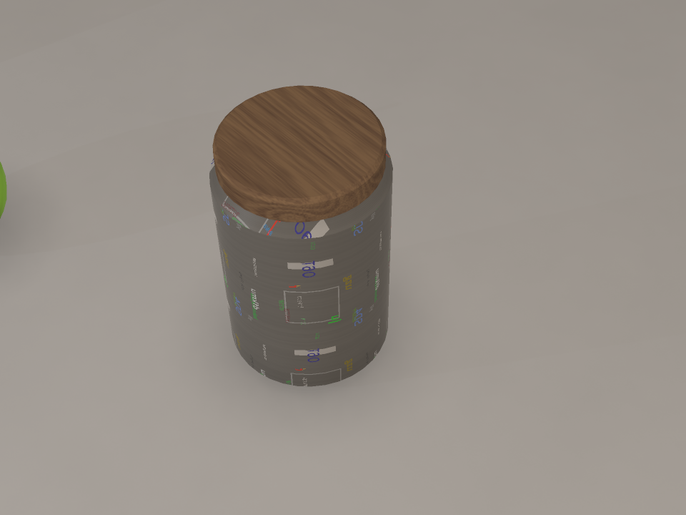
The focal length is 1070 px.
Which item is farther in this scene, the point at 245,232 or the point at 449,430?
the point at 449,430

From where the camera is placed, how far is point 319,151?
0.476 metres

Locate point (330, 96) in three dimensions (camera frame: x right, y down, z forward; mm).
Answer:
(-6, -76, 501)

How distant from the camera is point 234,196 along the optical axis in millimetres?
470

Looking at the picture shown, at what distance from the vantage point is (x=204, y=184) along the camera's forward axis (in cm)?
66.2

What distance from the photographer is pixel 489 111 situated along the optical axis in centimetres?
70.3

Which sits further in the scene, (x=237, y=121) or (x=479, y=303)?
(x=479, y=303)

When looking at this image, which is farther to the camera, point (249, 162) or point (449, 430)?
point (449, 430)

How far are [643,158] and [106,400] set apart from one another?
36.0 centimetres

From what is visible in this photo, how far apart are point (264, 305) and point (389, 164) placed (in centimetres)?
9.0

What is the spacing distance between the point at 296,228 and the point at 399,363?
13.4cm

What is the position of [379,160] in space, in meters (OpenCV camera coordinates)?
(0.016, -0.043, 0.473)

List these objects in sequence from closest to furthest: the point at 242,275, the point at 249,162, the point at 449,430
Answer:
the point at 249,162 < the point at 242,275 < the point at 449,430

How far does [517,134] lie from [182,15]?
0.867 ft

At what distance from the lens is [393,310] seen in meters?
0.595

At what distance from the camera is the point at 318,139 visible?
1.577ft

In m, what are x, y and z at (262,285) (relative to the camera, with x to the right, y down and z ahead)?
(-0.038, 0.013, 0.499)

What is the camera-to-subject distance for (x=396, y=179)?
0.662 m

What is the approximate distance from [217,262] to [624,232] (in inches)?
9.48

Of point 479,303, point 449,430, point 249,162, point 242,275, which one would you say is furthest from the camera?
point 479,303

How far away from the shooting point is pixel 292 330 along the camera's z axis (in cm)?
51.9

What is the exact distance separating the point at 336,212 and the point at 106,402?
0.179 metres

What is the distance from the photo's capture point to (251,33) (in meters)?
0.762
